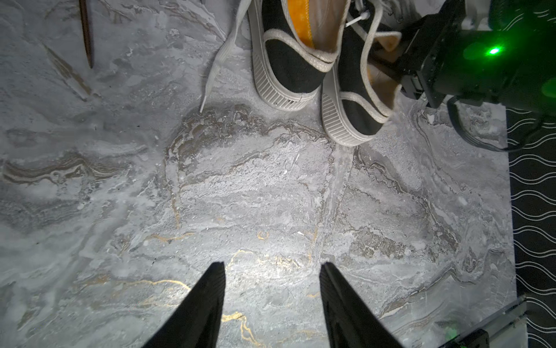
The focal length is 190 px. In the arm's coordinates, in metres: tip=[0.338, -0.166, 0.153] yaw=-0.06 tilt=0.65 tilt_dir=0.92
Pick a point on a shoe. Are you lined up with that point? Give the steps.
Shoe: pixel (279, 36)
Where the gripper would land if lowered vertically: (226, 219)
Offset right in the image ≈ 0.035 m
Offset up in the image ≈ 0.168 m
Image right, in the arm's axes = (cos(yaw), sin(yaw)) = (cos(-0.06), sin(-0.06)) = (0.998, -0.060)
Image up, in the arm's axes = (-sin(yaw), cos(yaw)) = (0.060, 0.998)
Move = offset right × image right + offset up × image up = 0.035 × (0.998, -0.060) + 0.168 × (0.060, 0.998) = (0.045, 0.166) m
New position = tip + move = (0.338, -0.166) + (0.045, 0.166) = (0.383, 0.000) m
Length of the move = √(0.045² + 0.166²) = 0.172 m
Lined up (within 0.02 m)? 0.172 ≥ 0.02, so no
